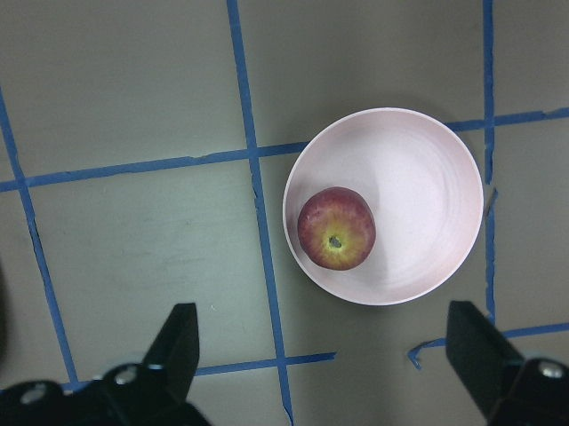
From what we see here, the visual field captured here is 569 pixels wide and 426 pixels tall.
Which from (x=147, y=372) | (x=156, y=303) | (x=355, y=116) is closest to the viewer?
(x=147, y=372)

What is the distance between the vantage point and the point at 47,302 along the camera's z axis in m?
0.452

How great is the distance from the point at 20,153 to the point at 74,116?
0.224 feet

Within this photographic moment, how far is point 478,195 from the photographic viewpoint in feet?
1.336

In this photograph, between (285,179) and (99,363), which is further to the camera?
(99,363)

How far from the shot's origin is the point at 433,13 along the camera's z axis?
1.283ft

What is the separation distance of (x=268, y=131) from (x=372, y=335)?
0.833ft

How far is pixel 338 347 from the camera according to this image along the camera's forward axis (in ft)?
1.545

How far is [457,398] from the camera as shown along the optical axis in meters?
0.489

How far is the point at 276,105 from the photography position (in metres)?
0.408

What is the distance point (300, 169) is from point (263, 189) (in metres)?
0.049

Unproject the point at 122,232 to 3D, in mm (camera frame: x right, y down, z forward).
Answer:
(-177, 23, 435)

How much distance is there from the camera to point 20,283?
0.446 meters

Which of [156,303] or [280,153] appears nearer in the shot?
[280,153]

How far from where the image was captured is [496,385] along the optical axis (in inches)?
4.26

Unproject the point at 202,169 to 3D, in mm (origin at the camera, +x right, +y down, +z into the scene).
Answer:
(-91, -43, 422)

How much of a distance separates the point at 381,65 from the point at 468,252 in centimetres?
20.4

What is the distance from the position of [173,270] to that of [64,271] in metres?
0.117

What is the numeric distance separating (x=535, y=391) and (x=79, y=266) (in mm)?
448

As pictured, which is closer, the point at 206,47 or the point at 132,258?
the point at 206,47

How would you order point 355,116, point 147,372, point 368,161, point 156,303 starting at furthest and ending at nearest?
point 156,303 > point 368,161 > point 355,116 > point 147,372

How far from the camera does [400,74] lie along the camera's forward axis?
0.403 metres

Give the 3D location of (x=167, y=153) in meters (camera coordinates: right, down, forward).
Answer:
(-0.124, -0.058, 0.417)
